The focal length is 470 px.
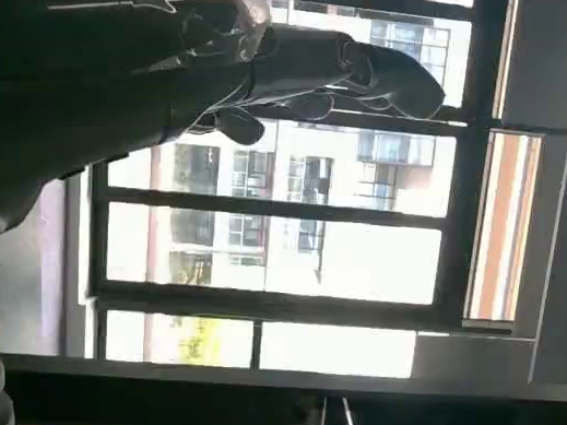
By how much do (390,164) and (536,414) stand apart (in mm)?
2316

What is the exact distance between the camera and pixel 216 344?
2.842 m

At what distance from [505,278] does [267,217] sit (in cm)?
143.8

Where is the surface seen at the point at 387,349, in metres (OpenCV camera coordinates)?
(0.606, 0.797, 2.664)

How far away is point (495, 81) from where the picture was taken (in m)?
2.541

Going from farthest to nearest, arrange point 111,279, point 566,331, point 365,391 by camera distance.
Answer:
point 111,279
point 566,331
point 365,391

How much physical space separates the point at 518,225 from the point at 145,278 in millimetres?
2223

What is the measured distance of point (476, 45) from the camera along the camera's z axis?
8.364 ft

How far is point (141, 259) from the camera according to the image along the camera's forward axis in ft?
9.476

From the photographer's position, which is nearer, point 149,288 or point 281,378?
point 281,378

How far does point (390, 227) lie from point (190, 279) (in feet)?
4.066

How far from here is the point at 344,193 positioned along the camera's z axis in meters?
2.729

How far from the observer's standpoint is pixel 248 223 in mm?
2810

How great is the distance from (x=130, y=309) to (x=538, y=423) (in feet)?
8.689

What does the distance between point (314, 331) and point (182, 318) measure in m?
0.799

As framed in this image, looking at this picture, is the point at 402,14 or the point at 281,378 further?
the point at 402,14

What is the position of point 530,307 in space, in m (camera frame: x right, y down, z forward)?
(1.352, 0.520, 2.448)

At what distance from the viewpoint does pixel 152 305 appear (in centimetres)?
281.1

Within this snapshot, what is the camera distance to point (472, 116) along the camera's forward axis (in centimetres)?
257.4

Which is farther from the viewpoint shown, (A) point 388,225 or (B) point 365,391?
(A) point 388,225

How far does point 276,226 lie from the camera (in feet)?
9.161

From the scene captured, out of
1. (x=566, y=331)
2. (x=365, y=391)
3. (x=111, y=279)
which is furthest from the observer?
(x=111, y=279)

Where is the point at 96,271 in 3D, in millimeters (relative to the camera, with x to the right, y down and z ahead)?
(-1121, 358, 2882)
